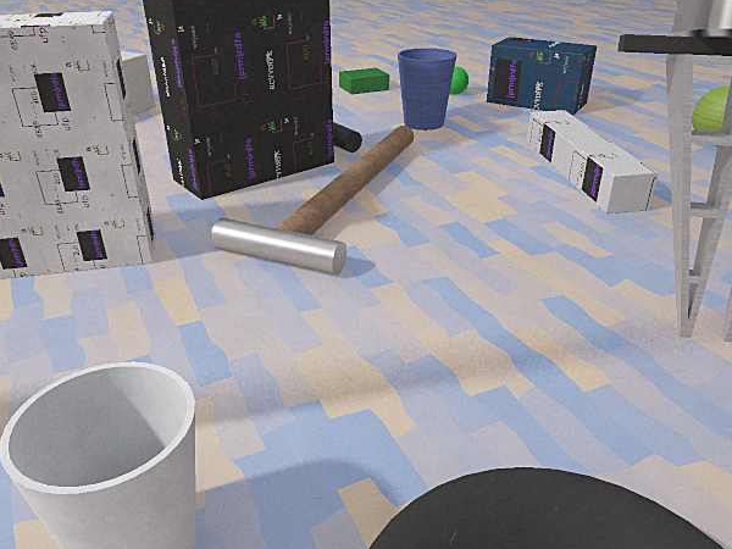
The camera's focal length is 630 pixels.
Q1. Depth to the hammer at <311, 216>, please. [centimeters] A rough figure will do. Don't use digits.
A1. Fifty-four centimetres.

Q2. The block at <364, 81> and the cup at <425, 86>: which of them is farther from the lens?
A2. The block.

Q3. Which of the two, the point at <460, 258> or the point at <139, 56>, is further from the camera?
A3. The point at <139, 56>.

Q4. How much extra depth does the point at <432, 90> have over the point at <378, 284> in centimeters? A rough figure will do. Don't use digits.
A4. Twenty-nine centimetres.

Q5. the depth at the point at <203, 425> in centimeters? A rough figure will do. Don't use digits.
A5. Thirty-five centimetres.

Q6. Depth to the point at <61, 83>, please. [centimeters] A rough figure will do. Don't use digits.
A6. Forty-three centimetres.

